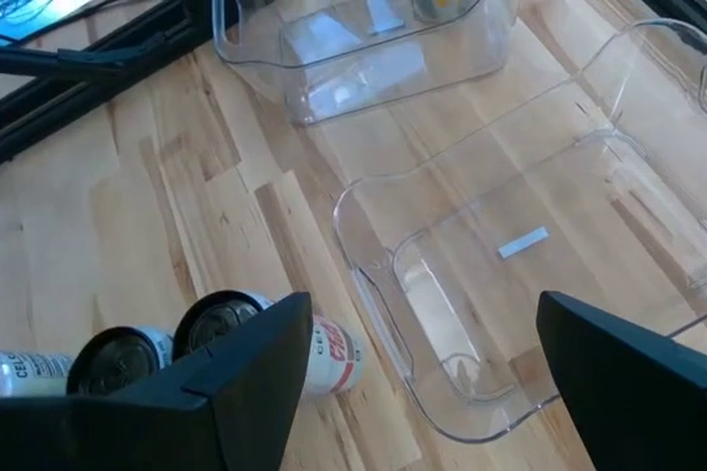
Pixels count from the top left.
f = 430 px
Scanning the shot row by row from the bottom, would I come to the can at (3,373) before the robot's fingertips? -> yes
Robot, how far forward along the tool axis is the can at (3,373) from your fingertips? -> approx. 9.4 centimetres
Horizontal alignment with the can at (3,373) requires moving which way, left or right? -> left
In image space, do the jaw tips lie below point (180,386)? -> no
